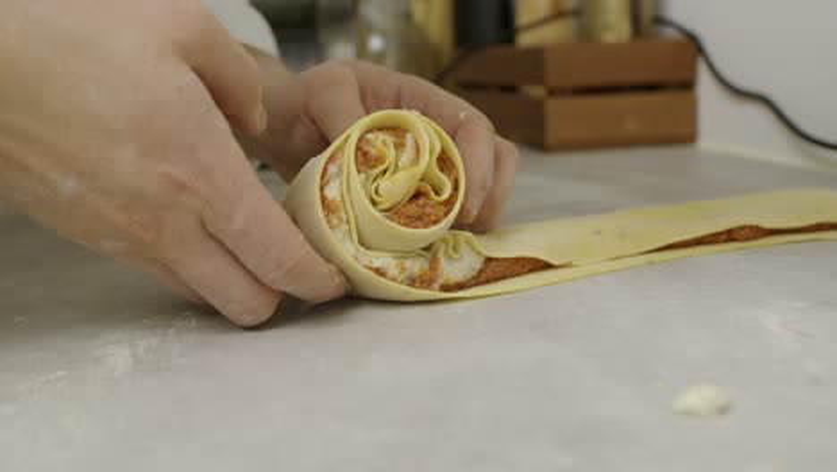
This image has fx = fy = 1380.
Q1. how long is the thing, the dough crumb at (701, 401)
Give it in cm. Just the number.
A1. 2.2

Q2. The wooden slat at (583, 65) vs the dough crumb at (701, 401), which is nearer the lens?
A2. dough crumb

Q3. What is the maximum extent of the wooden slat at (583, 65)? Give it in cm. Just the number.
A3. 20.9

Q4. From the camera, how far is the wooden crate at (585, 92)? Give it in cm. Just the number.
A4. 121.2

